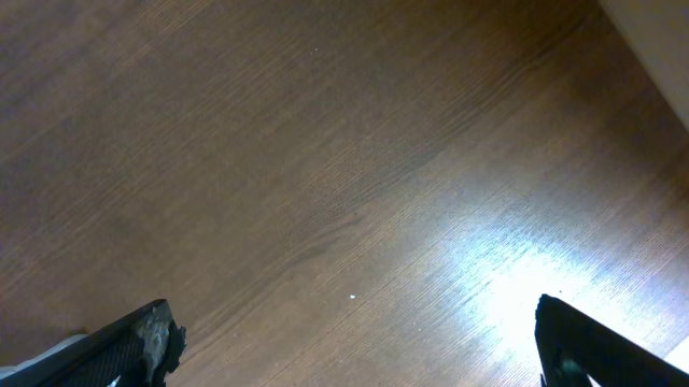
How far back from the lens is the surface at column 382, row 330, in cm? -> 38.8 cm
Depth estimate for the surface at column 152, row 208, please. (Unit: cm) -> 35.9 cm
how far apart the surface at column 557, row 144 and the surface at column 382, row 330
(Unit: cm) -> 29.3 cm
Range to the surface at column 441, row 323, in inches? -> 15.5 in
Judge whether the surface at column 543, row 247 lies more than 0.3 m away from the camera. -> yep
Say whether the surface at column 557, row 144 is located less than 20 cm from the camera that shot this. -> nope
